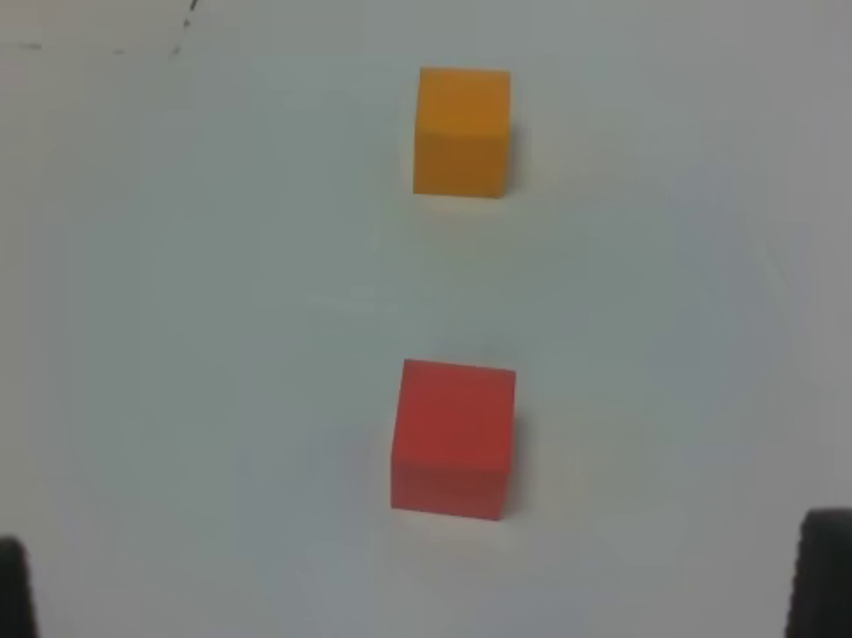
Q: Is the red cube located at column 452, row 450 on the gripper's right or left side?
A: right
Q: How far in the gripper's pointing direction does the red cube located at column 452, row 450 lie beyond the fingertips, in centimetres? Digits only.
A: 19.0
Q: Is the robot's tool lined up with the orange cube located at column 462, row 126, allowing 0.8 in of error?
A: No.
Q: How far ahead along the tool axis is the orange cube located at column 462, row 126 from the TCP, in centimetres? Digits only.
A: 30.8
